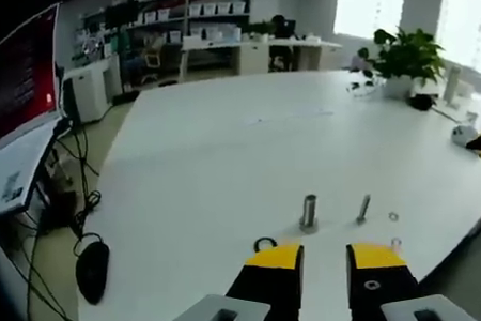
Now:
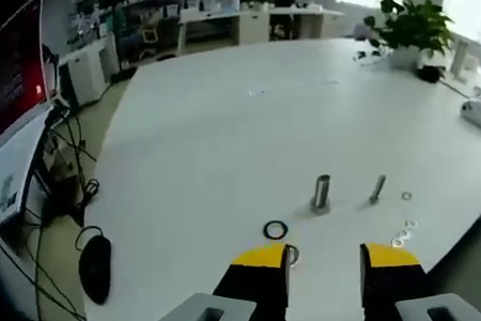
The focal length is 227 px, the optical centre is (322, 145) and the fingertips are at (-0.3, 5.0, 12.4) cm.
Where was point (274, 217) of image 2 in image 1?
[264, 234]
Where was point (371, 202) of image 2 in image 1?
[358, 223]
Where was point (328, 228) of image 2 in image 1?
[316, 246]
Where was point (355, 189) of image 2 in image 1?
[343, 211]
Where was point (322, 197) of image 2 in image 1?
[309, 216]
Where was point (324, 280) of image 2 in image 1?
[311, 293]
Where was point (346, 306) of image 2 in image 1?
[333, 317]
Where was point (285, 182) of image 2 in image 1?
[277, 203]
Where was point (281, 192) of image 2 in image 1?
[272, 211]
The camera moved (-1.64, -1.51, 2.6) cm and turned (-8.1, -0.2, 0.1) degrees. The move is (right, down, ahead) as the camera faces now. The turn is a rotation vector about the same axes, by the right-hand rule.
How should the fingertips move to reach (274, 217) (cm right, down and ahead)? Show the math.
Same point in image 1: (264, 234)
Lens distortion: too large to triangulate
Depth by eye: about 32.0 cm
Right of the camera: about -7.1 cm
Down from the camera: about 10.8 cm
From the fingertips = (right, down, depth) - fingertips = (-7.1, 10.8, 32.0) - (-0.3, 5.0, 12.4) = (-6.8, 5.8, 19.6) cm
Between the fingers? no
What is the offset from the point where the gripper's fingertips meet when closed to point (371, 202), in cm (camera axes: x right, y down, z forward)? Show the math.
Same point in image 1: (358, 223)
Lens distortion: small
Corrected for the turn = (358, 223) rotated by (8.1, 0.2, -0.1) degrees = (358, 189)
Disparity in x = 358 - 371 = -13 px
Pixels from centre = 358 - 322 = 36 px
Depth = (focal length * move right - pixels from centre * move ahead) / disparity = (227 * (-1.64) - 36 * 2.6) / (-13) = (-372.28 - 93.6) / (-13) = -465.88 / (-13) = 35.8 cm
Right of the camera: about 8.1 cm
Down from the camera: about 9.4 cm
From the fingertips = (right, down, depth) - fingertips = (8.1, 9.4, 35.8) - (-0.3, 5.0, 12.4) = (8.4, 4.4, 23.4) cm
Between the fingers? no
